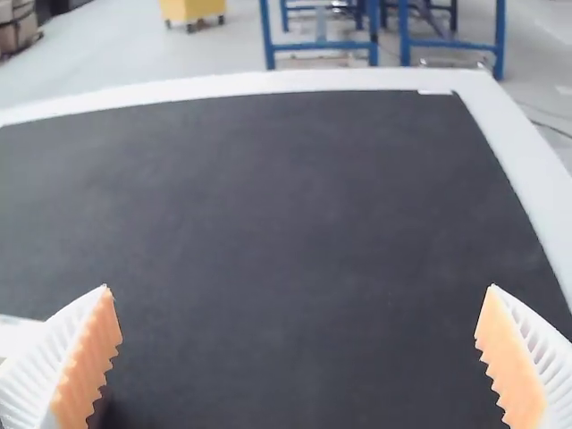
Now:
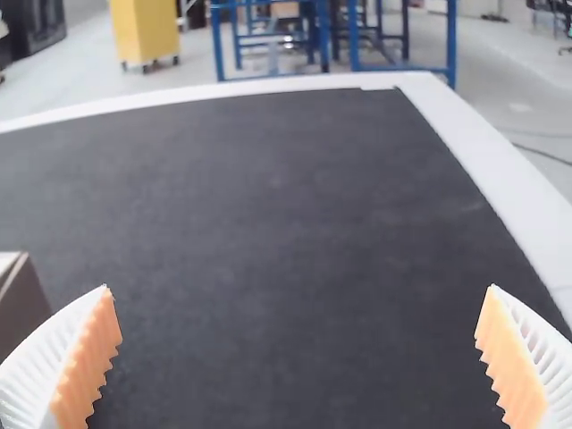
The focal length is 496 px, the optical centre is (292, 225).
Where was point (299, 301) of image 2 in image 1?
[351, 372]
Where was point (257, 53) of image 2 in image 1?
[305, 16]
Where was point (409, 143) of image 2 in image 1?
[468, 169]
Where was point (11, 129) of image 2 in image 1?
[45, 113]
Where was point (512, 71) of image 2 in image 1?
[558, 51]
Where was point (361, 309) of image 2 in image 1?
[412, 385]
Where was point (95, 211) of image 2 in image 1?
[137, 236]
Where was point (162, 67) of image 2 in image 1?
[207, 26]
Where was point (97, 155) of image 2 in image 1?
[138, 160]
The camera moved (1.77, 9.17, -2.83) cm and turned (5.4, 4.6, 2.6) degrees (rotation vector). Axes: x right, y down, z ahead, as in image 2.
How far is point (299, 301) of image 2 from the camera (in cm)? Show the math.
In image 1: (351, 372)
Lens distortion: too large to triangulate
Depth ≈ 40.4 cm
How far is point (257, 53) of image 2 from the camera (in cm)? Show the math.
In image 1: (305, 16)
Lens distortion: too large to triangulate
Depth ≈ 459.0 cm
